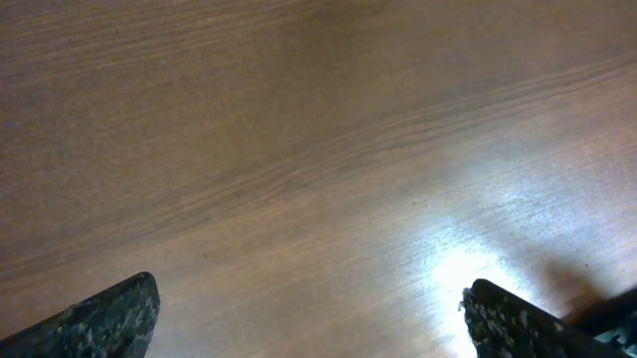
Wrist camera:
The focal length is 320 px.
Depth of the spot at (x=100, y=112) from the viewer? -> 31.1 centimetres
depth from camera for the spot at (x=482, y=340) -> 8.9 centimetres
Distance from camera to the spot at (x=186, y=292): does it exceed 20 centimetres? -> yes
Give me the range from the camera to the spot at (x=487, y=121). -> 38.9 centimetres
Can you tell how far the spot at (x=191, y=131) is from the camera? -> 32.8 centimetres
depth from camera for the spot at (x=238, y=67) -> 33.0 centimetres
Estimate depth: the spot at (x=26, y=230). -> 31.0 centimetres
